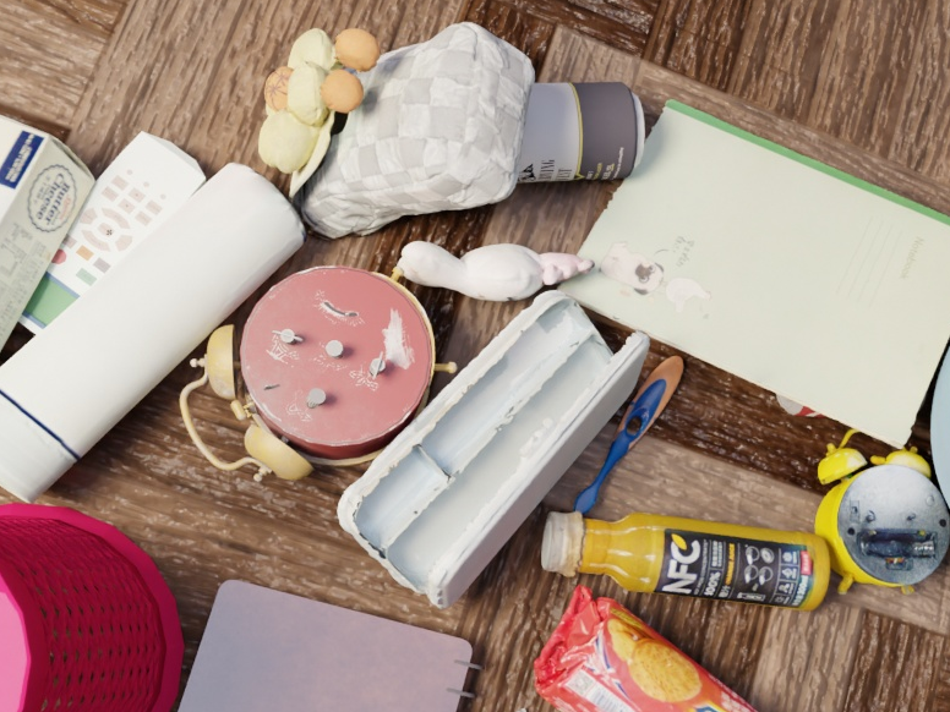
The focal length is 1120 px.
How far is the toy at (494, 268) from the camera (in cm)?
73.0
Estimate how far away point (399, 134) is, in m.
0.620
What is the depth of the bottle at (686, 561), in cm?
73.8
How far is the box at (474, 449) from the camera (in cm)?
68.9
